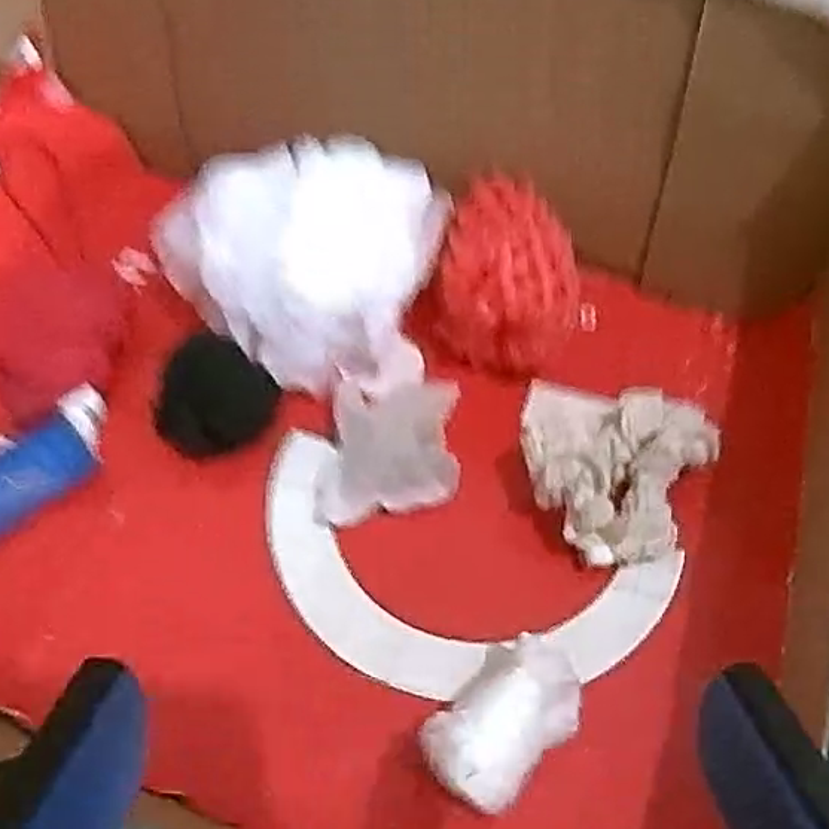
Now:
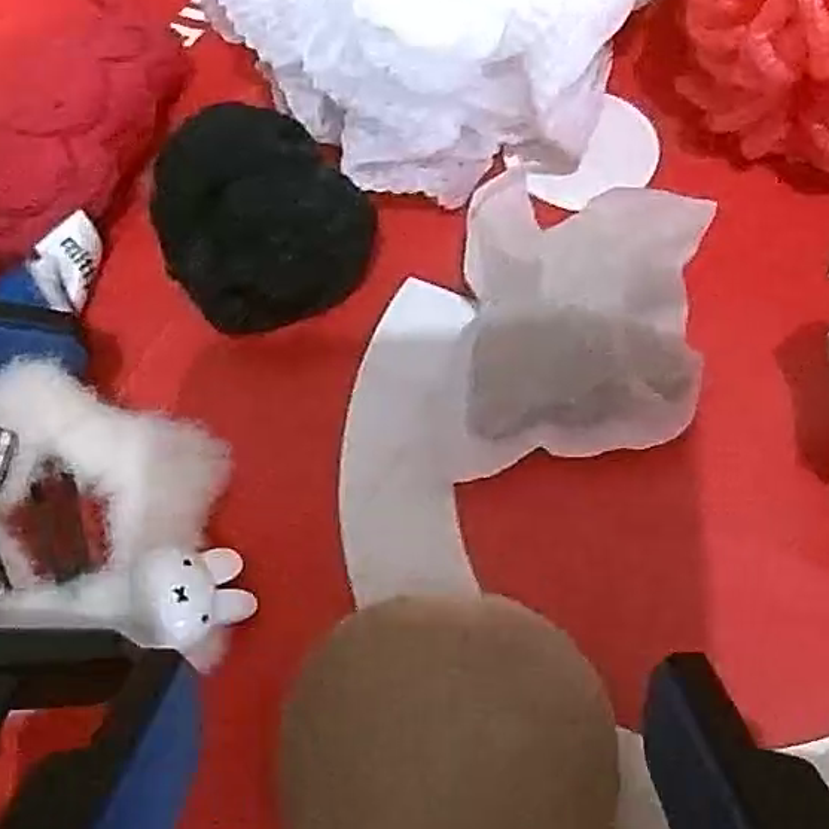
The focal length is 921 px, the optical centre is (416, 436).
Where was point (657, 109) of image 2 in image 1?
[423, 342]
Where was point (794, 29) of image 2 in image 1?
[498, 295]
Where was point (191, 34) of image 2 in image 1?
[139, 279]
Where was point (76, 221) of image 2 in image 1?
[85, 390]
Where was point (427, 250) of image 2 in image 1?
[302, 417]
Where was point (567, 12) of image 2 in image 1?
[383, 291]
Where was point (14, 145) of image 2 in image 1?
[50, 344]
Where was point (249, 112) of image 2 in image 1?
[215, 336]
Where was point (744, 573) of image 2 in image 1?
[488, 561]
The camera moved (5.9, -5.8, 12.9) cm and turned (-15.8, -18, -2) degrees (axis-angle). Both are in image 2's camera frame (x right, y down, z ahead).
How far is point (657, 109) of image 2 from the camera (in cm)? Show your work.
In image 1: (423, 342)
Lens distortion: too large to triangulate
Estimated depth ≈ 17.9 cm
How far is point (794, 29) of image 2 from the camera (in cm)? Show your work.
In image 1: (498, 295)
Lens distortion: too large to triangulate
Estimated depth ≈ 12.6 cm
